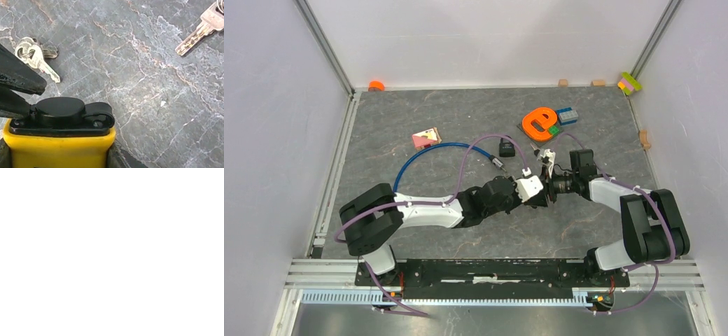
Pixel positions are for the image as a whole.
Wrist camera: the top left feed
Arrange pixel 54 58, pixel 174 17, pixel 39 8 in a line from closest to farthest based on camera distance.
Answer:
pixel 174 17 → pixel 54 58 → pixel 39 8

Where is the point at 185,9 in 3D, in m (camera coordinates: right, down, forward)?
(0.047, -0.048, 0.207)

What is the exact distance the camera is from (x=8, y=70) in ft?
0.355

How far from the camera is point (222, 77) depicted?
18.5cm

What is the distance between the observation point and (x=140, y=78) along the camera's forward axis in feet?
0.663

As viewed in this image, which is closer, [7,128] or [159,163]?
[7,128]

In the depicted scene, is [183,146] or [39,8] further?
[39,8]

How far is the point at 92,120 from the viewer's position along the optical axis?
0.125 meters

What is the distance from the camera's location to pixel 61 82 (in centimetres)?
22.1

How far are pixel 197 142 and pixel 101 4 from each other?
123 mm

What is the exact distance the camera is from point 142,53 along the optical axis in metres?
0.207

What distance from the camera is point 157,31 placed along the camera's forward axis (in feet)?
0.683

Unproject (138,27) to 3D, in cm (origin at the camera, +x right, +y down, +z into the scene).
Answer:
(1.8, -3.9, 21.4)

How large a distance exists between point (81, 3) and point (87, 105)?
0.420 ft

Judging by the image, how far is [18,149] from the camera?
0.120m

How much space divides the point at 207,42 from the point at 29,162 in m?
0.133
